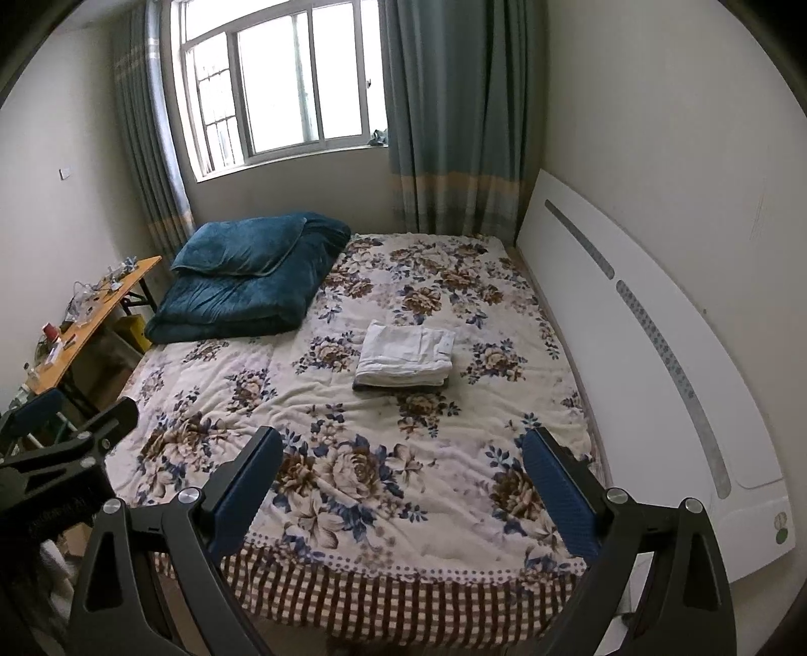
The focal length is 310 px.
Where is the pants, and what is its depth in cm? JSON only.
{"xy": [406, 356], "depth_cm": 89.5}
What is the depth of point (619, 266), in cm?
78.0
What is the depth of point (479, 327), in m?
1.111
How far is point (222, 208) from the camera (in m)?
1.796
